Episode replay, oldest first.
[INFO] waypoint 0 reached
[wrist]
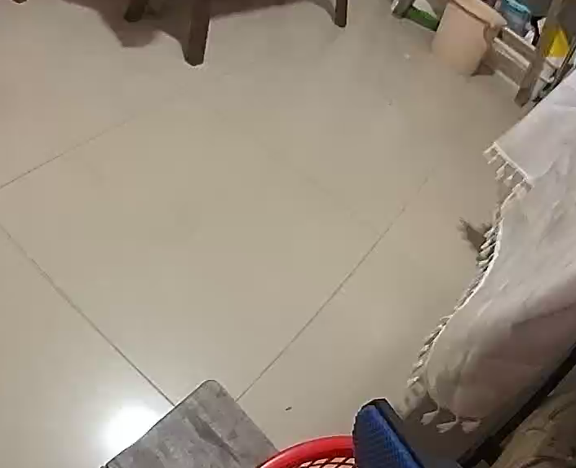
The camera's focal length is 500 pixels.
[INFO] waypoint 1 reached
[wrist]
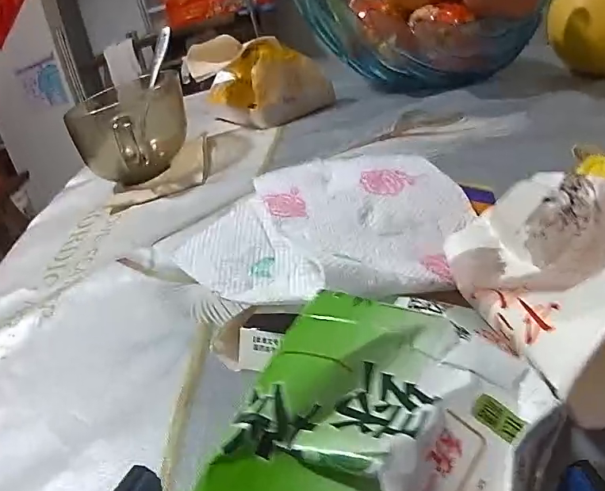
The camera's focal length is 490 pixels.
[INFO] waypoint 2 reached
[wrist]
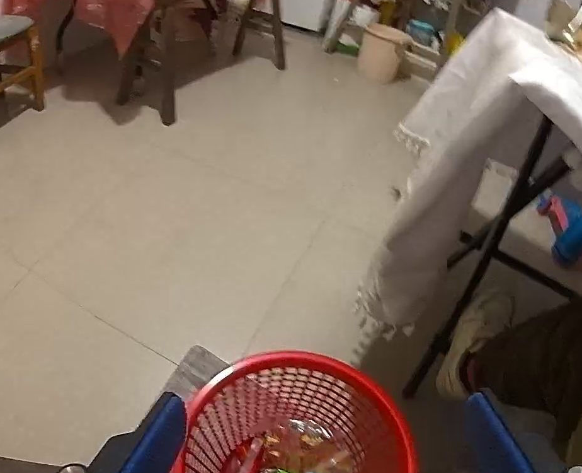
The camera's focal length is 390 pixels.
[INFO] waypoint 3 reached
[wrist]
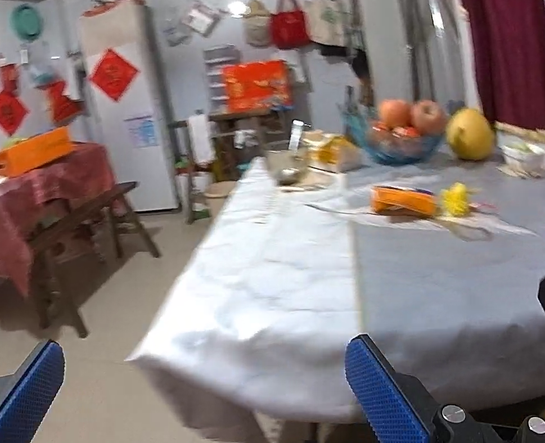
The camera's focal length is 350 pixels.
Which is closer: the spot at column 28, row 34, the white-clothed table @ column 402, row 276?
white-clothed table @ column 402, row 276
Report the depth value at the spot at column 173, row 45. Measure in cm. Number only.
246.7
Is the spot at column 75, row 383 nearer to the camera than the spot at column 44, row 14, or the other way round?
spot at column 75, row 383
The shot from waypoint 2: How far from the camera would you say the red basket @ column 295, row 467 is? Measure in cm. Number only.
34.8
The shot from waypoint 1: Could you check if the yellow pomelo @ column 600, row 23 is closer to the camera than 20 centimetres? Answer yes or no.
no
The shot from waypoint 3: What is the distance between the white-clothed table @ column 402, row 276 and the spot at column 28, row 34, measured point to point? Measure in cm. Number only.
321.7
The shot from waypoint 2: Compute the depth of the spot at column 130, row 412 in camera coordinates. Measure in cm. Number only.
65.2
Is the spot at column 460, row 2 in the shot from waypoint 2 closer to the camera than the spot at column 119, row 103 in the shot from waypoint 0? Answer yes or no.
no
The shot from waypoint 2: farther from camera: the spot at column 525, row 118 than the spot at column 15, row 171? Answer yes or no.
no
